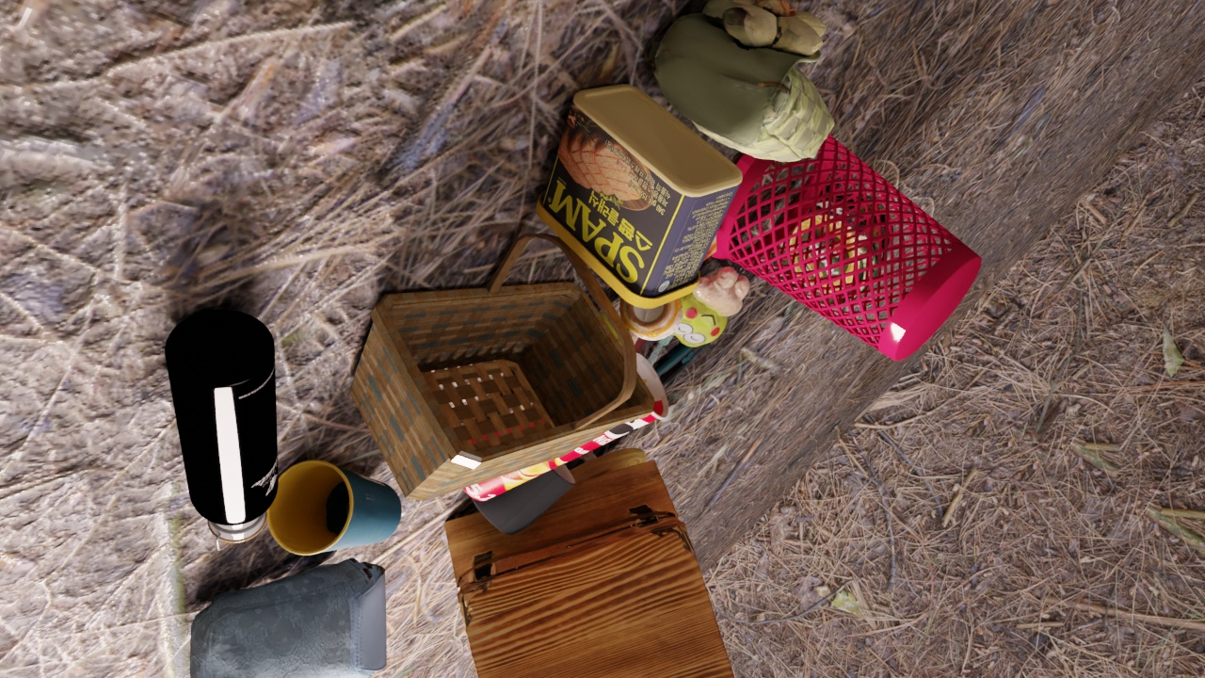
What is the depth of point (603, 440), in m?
0.834
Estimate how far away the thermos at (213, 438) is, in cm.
60.2
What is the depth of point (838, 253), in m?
1.017
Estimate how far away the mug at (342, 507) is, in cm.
77.0
